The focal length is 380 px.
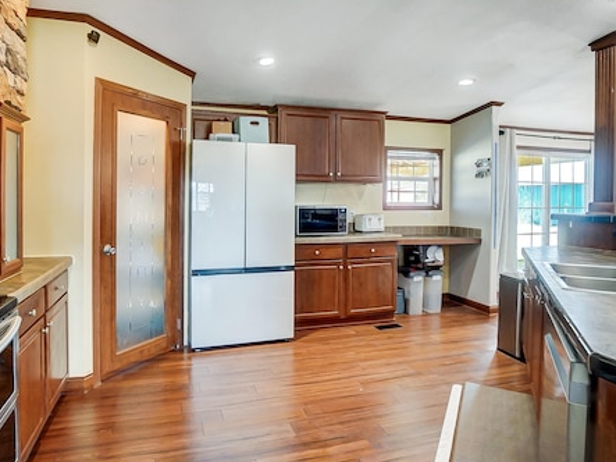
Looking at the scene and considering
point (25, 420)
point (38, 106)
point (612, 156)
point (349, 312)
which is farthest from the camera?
point (349, 312)

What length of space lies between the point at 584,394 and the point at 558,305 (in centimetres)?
43

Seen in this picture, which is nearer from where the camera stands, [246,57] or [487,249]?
[246,57]

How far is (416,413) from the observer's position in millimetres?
2383

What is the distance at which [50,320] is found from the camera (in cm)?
200

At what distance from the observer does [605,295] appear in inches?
62.4

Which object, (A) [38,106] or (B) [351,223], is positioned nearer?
(A) [38,106]

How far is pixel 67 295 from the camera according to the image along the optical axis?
2332 mm

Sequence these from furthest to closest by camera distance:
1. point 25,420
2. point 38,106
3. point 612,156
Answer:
1. point 612,156
2. point 38,106
3. point 25,420

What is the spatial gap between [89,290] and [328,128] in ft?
9.66

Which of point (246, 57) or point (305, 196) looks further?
point (305, 196)

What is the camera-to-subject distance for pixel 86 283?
7.87ft

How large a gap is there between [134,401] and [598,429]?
236 cm

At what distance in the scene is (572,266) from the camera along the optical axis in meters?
2.31

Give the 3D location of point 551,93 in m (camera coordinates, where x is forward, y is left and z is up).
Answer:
(3.99, -2.47, 1.41)

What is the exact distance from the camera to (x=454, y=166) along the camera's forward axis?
5.11 m

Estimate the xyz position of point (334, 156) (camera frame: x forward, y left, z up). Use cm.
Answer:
(428, -29, 85)

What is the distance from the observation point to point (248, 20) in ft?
7.74

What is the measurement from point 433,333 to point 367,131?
231cm

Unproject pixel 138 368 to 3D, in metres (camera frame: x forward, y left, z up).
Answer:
(2.85, 1.31, -1.05)

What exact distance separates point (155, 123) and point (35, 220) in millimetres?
1119

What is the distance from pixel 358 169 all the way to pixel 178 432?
10.6 feet

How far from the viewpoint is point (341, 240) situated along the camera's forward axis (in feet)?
12.9
